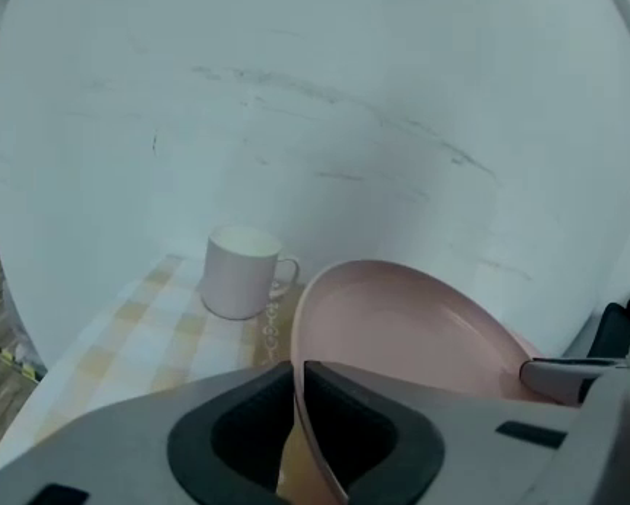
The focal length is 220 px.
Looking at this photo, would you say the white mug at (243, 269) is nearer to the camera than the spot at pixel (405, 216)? Yes.
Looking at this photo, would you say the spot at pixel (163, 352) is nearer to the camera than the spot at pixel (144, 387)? No.
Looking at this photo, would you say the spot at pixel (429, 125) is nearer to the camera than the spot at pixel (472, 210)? Yes.
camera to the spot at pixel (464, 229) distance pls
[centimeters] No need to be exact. About 37 cm.
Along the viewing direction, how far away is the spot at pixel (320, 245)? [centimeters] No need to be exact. About 34 cm.
